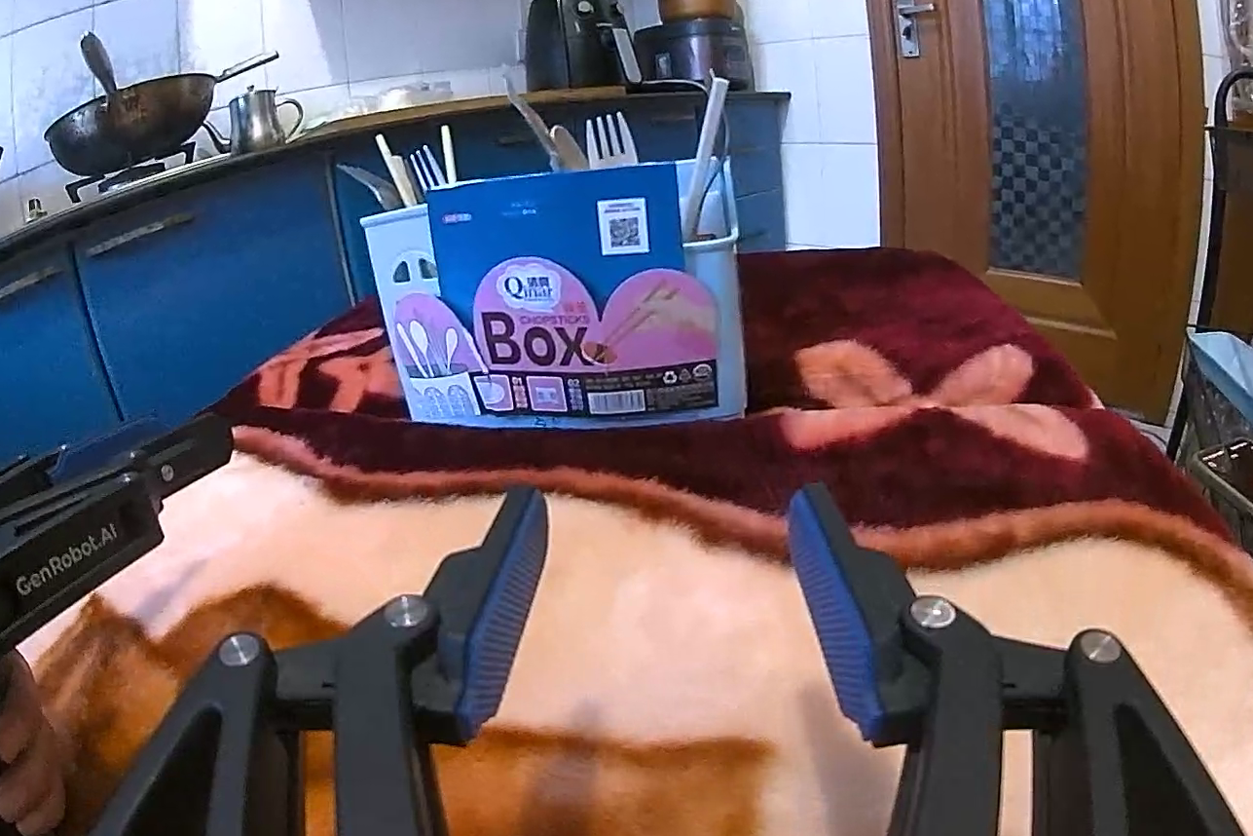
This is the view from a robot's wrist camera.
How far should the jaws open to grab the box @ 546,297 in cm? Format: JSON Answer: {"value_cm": 12.0}
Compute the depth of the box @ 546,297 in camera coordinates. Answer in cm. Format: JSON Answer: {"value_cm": 26.0}
